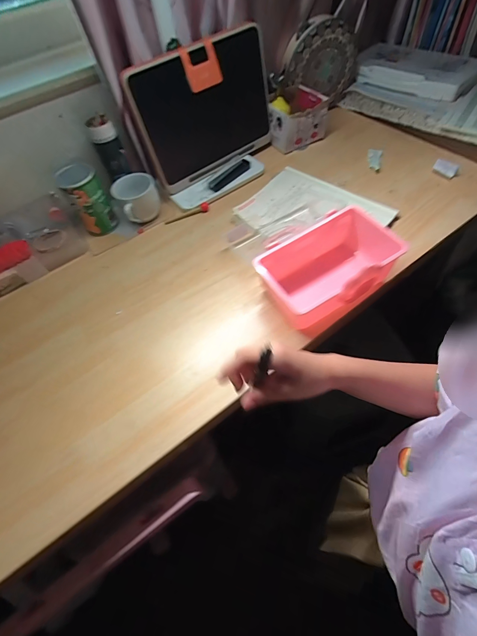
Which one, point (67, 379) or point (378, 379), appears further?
point (67, 379)

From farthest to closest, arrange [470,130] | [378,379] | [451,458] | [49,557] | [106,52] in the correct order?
[470,130]
[106,52]
[49,557]
[378,379]
[451,458]

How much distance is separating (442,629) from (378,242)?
0.45m

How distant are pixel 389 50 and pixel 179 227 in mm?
765

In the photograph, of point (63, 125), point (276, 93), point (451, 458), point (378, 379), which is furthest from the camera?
point (276, 93)

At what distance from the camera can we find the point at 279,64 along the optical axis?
691mm

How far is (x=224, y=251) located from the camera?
532 millimetres

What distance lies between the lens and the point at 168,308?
1.598ft

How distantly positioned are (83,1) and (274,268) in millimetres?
442

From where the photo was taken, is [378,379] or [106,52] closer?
[378,379]

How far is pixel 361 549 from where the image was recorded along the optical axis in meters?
0.44

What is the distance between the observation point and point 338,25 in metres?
0.64

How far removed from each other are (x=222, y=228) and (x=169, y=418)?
14.02 inches

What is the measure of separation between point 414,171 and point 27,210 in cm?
78.9

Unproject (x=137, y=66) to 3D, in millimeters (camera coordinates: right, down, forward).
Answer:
(-165, -410, 486)

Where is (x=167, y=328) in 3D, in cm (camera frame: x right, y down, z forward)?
(-11.1, 1.7, 46.6)

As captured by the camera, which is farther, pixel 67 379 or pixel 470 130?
pixel 470 130

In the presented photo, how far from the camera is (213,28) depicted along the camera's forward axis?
0.56 m

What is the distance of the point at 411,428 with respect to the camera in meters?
0.32

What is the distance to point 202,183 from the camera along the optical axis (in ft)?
2.05

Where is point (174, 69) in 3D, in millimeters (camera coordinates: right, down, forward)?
(-109, -425, 508)

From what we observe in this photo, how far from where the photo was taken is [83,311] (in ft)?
1.64

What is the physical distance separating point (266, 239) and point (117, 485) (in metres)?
0.43
